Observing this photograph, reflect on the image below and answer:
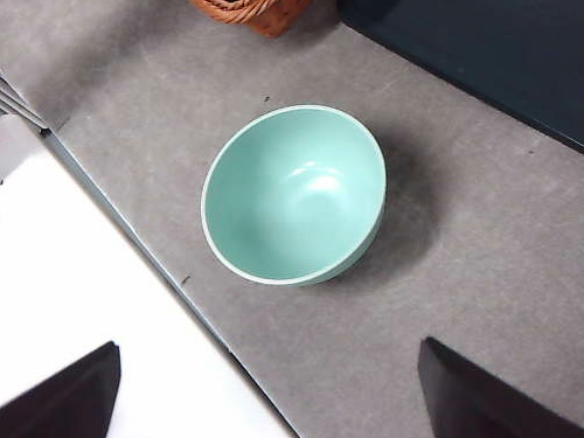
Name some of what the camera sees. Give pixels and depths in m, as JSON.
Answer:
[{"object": "teal bowl", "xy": [294, 195], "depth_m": 0.377}]

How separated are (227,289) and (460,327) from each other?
0.159 meters

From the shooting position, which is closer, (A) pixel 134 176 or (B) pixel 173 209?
(B) pixel 173 209

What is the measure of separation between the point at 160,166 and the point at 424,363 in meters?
0.357

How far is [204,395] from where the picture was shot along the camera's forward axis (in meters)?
0.350

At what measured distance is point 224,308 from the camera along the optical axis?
37.0 cm

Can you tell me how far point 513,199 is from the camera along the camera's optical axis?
0.331 meters

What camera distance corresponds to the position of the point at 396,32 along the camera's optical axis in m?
0.400

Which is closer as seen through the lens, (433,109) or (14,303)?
(433,109)

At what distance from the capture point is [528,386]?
29.1 centimetres

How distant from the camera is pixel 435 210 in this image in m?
0.345

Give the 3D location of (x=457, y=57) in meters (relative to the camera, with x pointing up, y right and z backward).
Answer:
(0.112, 0.114, -0.375)

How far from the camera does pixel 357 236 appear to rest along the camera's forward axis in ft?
1.139

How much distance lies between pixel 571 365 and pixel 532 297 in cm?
4.0

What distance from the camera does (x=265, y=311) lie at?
35.9 cm

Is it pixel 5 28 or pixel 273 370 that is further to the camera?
pixel 5 28

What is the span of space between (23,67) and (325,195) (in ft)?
1.263

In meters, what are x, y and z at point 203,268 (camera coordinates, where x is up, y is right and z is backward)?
(-0.037, -0.066, -0.388)
